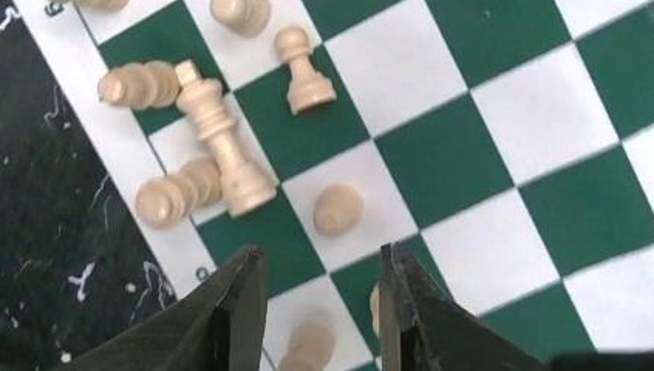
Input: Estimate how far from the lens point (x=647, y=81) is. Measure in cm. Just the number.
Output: 21.5
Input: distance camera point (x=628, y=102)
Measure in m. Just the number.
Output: 0.217
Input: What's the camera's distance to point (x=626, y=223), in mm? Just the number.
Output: 224
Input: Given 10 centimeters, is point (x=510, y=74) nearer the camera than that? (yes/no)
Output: no
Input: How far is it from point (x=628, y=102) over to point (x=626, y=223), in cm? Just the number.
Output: 4.1
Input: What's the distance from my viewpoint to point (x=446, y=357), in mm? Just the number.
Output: 82
